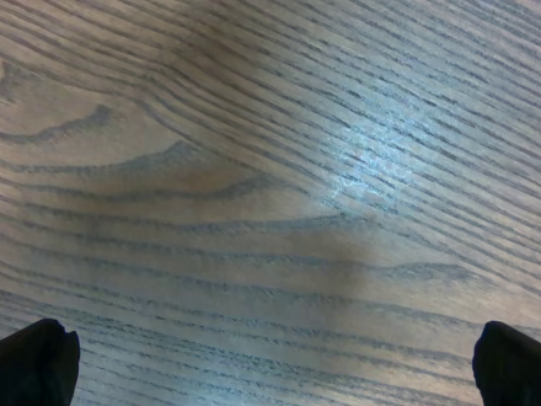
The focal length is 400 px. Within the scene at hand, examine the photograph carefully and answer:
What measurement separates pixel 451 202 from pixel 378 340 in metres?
0.060

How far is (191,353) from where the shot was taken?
15.7 centimetres

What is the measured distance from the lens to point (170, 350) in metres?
0.157

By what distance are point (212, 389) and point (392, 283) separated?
8.3 centimetres

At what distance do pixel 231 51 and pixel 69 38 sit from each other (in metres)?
0.058

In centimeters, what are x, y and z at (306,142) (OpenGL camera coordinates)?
(1.3, 2.2, -14.6)

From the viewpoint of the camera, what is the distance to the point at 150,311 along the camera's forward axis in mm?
154

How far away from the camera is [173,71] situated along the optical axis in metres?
0.141

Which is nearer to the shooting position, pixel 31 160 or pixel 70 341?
pixel 70 341

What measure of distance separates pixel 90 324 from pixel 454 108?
160 mm

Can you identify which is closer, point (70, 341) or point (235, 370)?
point (70, 341)

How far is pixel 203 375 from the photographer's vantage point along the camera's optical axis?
159mm

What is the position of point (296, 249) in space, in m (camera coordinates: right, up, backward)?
(0.010, -0.017, -0.152)

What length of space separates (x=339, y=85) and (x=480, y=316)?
0.105 metres

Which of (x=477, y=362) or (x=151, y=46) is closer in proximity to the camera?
(x=477, y=362)

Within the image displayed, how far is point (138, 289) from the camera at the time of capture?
15.3cm

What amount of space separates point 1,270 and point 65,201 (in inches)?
1.50

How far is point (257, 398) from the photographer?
0.527 feet

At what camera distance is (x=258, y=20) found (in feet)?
0.457

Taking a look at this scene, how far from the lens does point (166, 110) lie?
14.3 cm

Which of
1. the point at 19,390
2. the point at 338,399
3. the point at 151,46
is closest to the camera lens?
the point at 19,390

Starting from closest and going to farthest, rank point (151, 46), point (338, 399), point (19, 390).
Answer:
point (19, 390)
point (151, 46)
point (338, 399)

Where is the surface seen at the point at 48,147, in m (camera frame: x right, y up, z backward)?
(-0.082, 0.021, -0.144)
